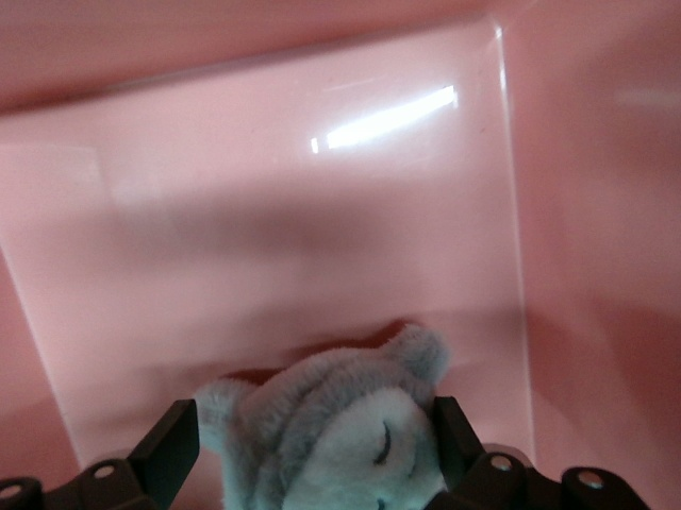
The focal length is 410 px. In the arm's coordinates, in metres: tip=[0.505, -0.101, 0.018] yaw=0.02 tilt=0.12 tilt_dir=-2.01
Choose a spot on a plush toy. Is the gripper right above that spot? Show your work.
Plush toy: at (334, 435)
Where the gripper would land: (315, 406)
Gap right in the image: about 0.009 m
Gap up in the image: about 0.008 m (as if seen from straight overhead; perspective puts the point's pixel below the landing spot)
Image right, in the arm's axes = (cos(yaw), sin(yaw)) = (cos(0.02), sin(0.02)) = (1.000, 0.020)
Image up, in the arm's axes = (-sin(yaw), cos(yaw)) = (-0.020, 1.000)
Move = gap right * image right + gap up * image up = 0.009 * (1.000, 0.020) + 0.008 * (-0.020, 1.000) = (0.009, 0.008) m
Goal = tip + move = (0.505, -0.101) + (0.009, 0.008) = (0.514, -0.093) m
Length of the move = sqrt(0.009^2 + 0.008^2) = 0.012 m
Lined up (within 0.02 m)? 0.012 < 0.02, so yes
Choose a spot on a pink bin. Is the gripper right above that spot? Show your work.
Pink bin: at (245, 183)
Where the gripper would land: (315, 406)
Gap right in the image: about -0.028 m
Gap up in the image: about 0.088 m
Image right, in the arm's axes = (cos(yaw), sin(yaw)) = (cos(0.02), sin(0.02)) = (1.000, 0.020)
Image up, in the arm's axes = (-sin(yaw), cos(yaw)) = (-0.020, 1.000)
Move = gap right * image right + gap up * image up = -0.028 * (1.000, 0.020) + 0.088 * (-0.020, 1.000) = (-0.030, 0.087) m
Goal = tip + move = (0.505, -0.101) + (-0.030, 0.087) = (0.475, -0.014) m
Length of the move = sqrt((-0.030)^2 + 0.087^2) = 0.092 m
Lined up (within 0.02 m)? 0.092 >= 0.02, so no
